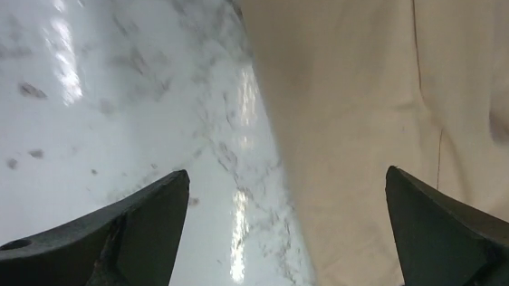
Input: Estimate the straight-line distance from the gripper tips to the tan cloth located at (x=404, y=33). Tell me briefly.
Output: Estimated at 12.6 centimeters.
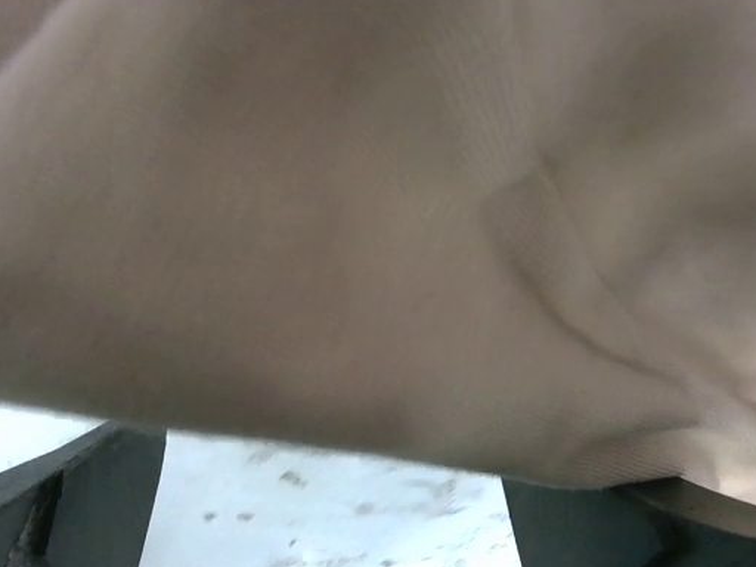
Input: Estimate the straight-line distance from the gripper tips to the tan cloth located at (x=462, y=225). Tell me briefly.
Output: Estimated at 7.0 centimeters.
